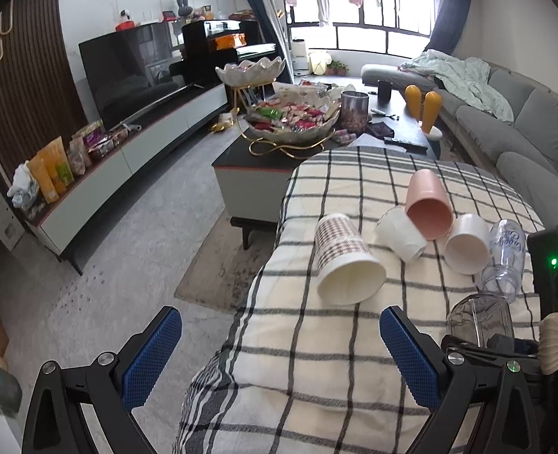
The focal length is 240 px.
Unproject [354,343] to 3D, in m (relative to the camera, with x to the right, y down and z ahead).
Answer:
(0.079, 0.121, 0.223)

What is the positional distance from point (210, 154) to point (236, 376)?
5.493 ft

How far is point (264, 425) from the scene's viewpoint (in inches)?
6.60

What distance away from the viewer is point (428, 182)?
0.302 metres

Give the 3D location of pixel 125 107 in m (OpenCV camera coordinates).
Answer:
(-1.103, -0.875, 1.315)

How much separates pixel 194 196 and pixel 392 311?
1.341 metres

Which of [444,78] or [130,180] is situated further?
[444,78]

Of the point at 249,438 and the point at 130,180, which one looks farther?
the point at 130,180

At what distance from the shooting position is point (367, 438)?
0.480 feet

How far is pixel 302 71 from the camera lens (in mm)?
3900

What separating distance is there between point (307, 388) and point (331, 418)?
0.132 feet

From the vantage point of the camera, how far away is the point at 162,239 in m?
1.083

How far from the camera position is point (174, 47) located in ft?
5.349

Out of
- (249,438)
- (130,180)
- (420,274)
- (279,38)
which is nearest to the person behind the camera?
(249,438)

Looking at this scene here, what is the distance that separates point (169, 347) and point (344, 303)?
0.690 feet

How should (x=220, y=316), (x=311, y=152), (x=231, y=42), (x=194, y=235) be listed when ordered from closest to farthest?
(x=311, y=152) → (x=220, y=316) → (x=194, y=235) → (x=231, y=42)

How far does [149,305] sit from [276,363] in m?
0.811

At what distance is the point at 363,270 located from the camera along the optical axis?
0.229 metres

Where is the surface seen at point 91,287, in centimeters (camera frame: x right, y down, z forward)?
(-93.1, 28.5, 89.4)

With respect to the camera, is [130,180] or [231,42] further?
[231,42]

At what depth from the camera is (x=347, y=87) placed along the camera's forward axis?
93.8 centimetres

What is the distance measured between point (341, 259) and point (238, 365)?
5.89 inches

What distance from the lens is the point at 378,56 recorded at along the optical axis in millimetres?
3412
